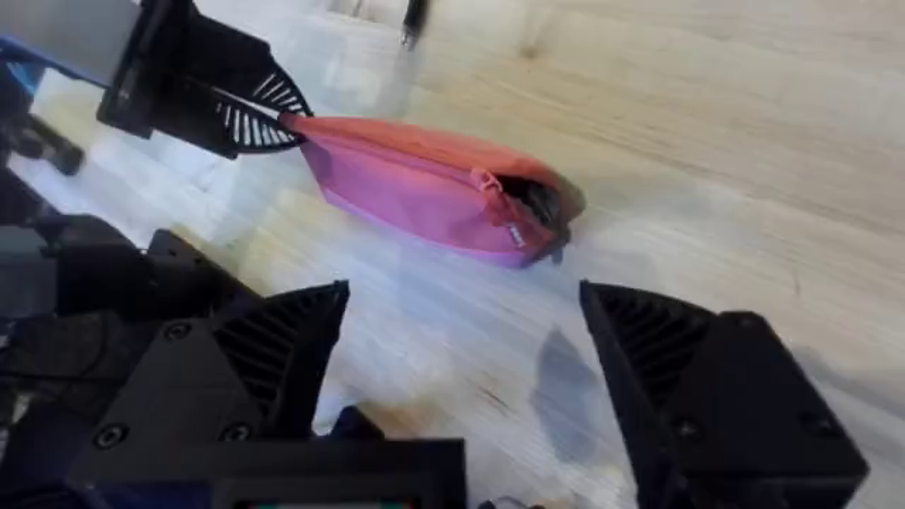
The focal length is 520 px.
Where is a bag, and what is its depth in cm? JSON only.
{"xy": [439, 184], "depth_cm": 33.3}
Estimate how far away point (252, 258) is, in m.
0.520
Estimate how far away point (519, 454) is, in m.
0.365
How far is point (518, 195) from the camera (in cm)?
34.4
